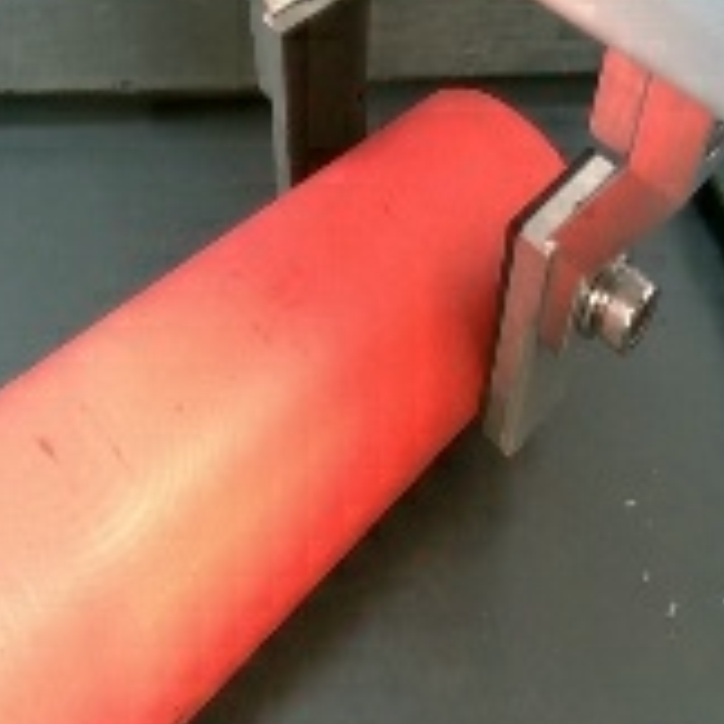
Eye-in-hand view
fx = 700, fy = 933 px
- extra camera distance the point at (480, 69) compared to the point at (140, 426) (metres): 0.11
- the point at (583, 672) observed depth (metres): 0.13
- depth gap the point at (395, 149) vs the point at (475, 672) (metres): 0.02
- sensor-to-point at (364, 261) distance (metres): 0.13
